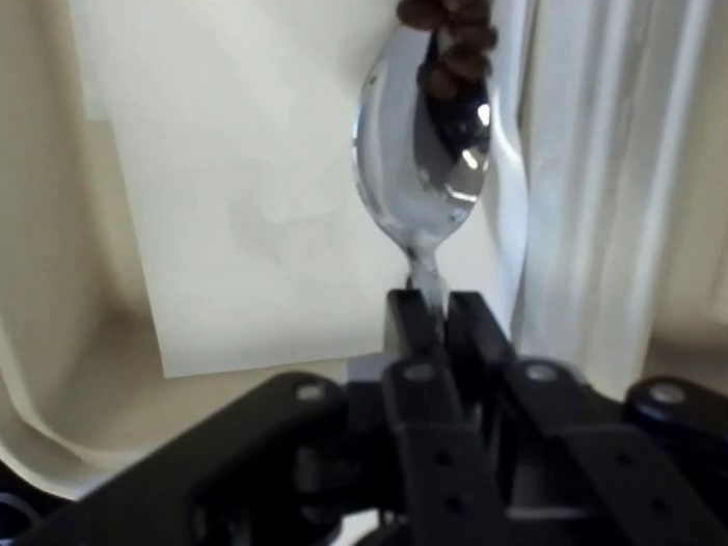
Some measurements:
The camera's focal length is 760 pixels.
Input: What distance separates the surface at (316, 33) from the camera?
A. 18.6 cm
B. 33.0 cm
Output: A.
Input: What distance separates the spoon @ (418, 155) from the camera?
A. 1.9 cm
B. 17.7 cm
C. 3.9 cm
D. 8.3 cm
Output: B.
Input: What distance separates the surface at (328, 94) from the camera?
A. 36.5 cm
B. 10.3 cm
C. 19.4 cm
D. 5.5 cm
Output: C.
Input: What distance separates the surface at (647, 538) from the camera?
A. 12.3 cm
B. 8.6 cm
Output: B.
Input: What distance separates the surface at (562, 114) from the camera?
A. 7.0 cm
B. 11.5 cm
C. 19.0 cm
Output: C.
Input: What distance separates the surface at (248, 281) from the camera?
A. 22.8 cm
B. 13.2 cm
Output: A.
